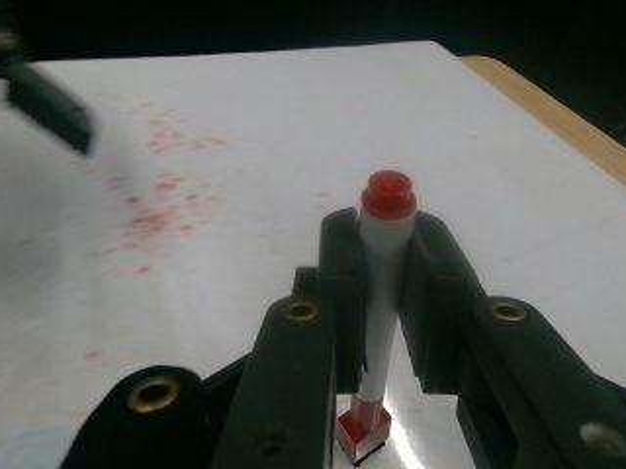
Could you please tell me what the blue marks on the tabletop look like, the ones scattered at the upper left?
Those marks are actually red, scattered in small specks.
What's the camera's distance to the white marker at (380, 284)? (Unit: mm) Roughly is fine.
It's 93 millimeters away.
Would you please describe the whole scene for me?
A dark gripper with brass-coloured fittings holds a slim item upright over a pale tabletop. Scattered marks are visible on the surface to the left, and the table has a wood-toned edge on the right. Everything beyond the table is dark.
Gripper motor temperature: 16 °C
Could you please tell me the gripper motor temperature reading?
The gripper motor temperature reads 16 °C.
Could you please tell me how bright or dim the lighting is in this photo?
The lighting is fairly dim, with a very dark background beyond the table.
